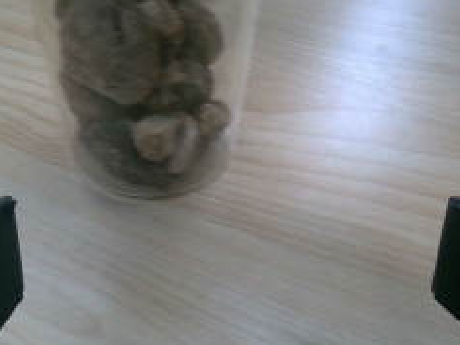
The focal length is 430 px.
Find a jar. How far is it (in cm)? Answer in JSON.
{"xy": [147, 10], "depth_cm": 10.4}
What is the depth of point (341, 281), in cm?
13.1
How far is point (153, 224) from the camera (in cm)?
14.2
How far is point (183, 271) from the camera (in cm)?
13.1
